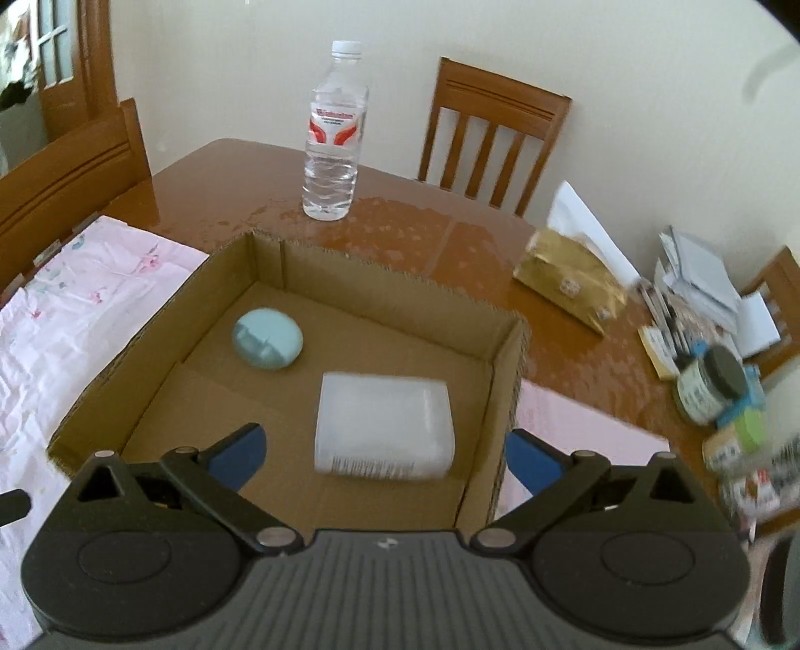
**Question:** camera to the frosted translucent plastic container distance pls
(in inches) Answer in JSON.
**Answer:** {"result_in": 8.6}

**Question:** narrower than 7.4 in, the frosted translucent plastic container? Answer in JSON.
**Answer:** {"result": true}

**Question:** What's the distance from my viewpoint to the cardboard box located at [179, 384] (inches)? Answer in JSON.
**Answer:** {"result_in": 10.2}

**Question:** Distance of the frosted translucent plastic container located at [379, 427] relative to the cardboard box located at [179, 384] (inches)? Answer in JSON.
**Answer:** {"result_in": 6.4}

